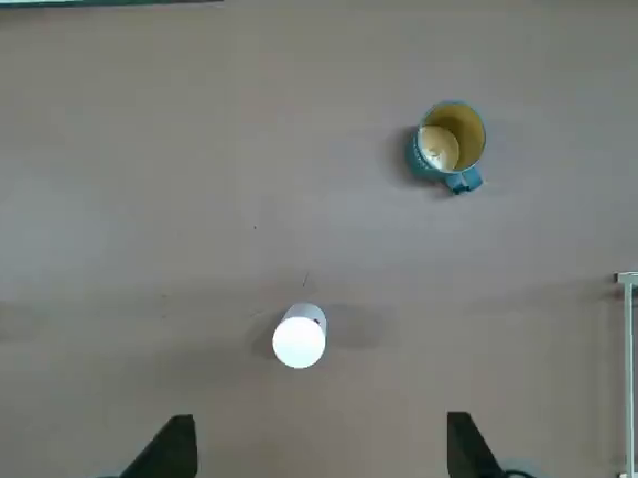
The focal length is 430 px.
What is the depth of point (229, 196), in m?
0.57
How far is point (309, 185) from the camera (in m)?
0.57
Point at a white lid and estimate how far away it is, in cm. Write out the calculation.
Location: (299, 338)
Edges: (273, 343), (324, 343)
Span in pixels = 324 - 273 = 51 px
Physical span ≈ 5.6 cm
Depth = focal length * physical span / span in pixels = 430 * 5.6 / 51 = 47.2 cm
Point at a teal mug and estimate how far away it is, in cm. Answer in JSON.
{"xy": [446, 148], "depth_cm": 56.3}
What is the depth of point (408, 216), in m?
0.58
